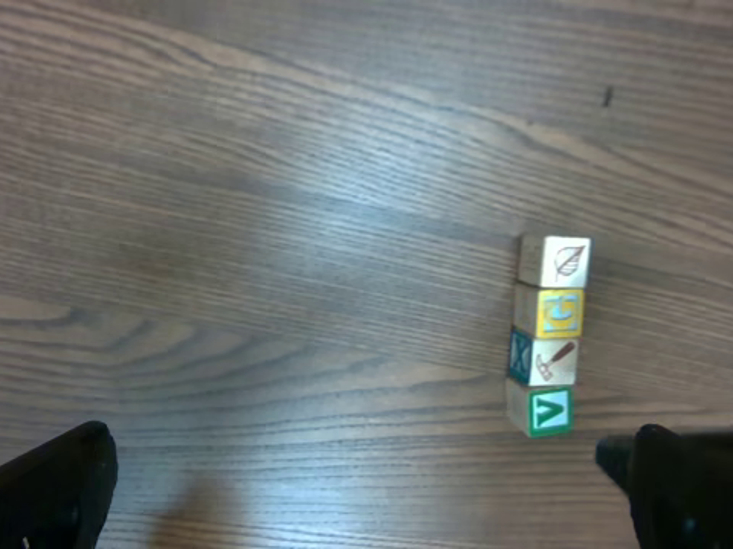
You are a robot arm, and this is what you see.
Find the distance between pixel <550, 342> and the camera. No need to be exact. Roughly 30 centimetres from the viewpoint.
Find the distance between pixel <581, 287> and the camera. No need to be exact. I'd estimate 30 centimetres.
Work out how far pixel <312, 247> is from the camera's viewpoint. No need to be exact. Roughly 30 centimetres.
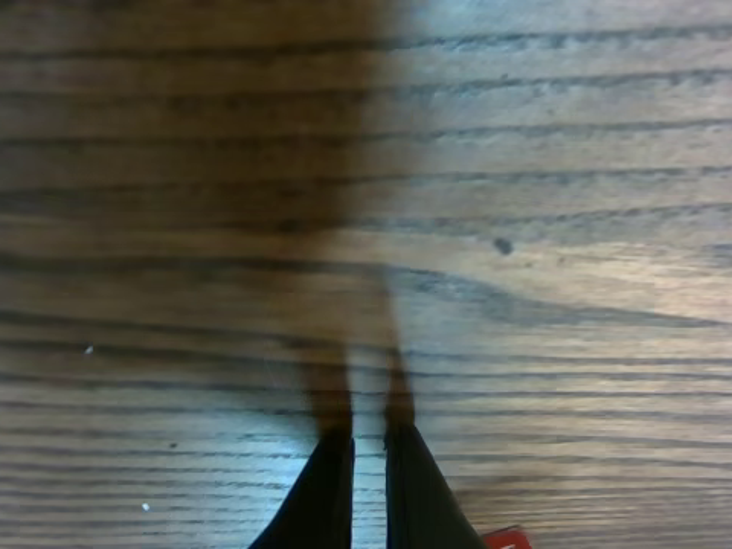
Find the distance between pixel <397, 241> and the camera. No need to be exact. Roughly 8 centimetres from the viewpoint.
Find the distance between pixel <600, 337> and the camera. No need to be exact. I'd estimate 9 centimetres.
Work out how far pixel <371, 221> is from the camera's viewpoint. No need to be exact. Roughly 8 centimetres.
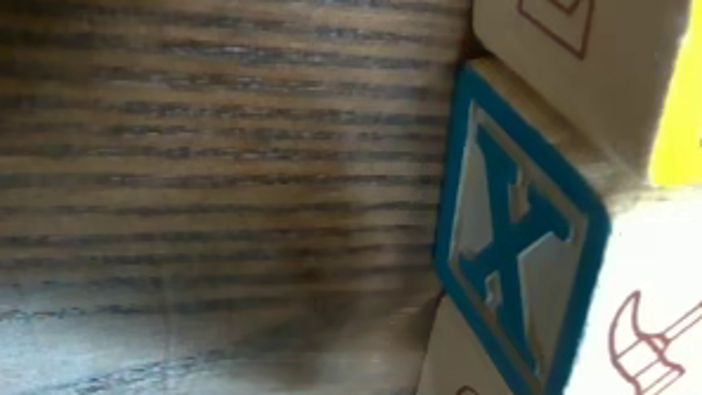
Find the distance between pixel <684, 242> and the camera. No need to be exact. Roughly 6 centimetres from the viewpoint.
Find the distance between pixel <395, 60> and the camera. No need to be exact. I'd estimate 8 centimetres.
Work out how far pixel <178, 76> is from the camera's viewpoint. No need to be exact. Roughly 7 centimetres.
